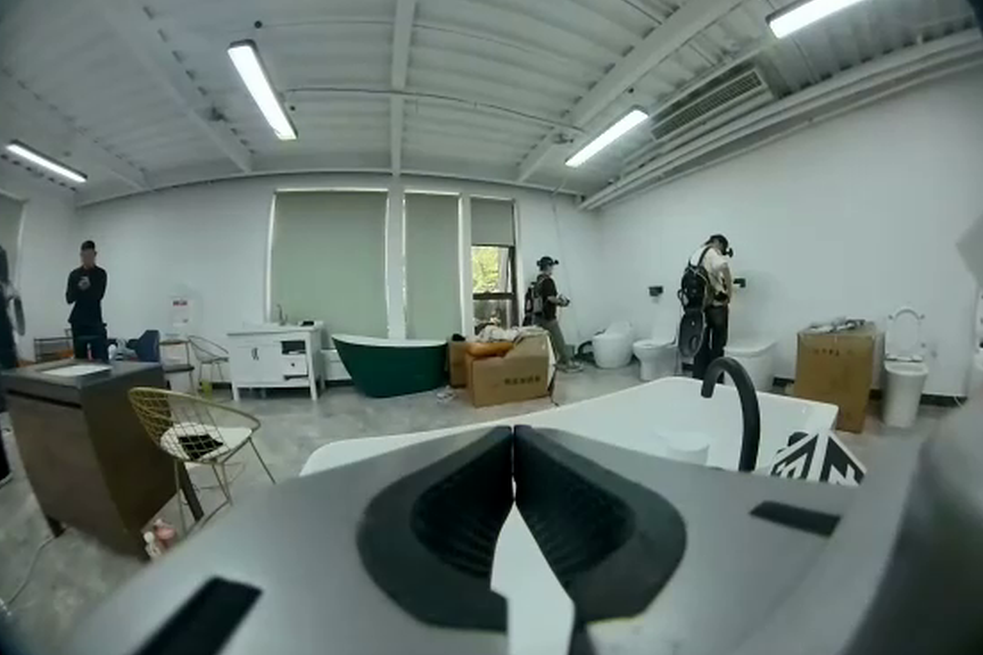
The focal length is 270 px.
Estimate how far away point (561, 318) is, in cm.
394.5
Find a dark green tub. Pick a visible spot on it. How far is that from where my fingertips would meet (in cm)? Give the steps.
Where the fingertips would meet: pixel (523, 421), depth ≈ 11.0 cm
Dark green tub: pixel (393, 363), depth ≈ 254.0 cm
Forward = object depth - fingertip depth = 254.0 - 11.0 = 243.0 cm
Right of the fingertips ≈ -112.7 cm
Down from the fingertips ≈ 60.4 cm
Straight-line distance = sqrt(forward^2 + right^2 + down^2) = sqrt(243.0^2 + (-112.7)^2 + 60.4^2) = 274.6 cm
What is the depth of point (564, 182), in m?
3.704
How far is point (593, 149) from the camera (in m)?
2.473
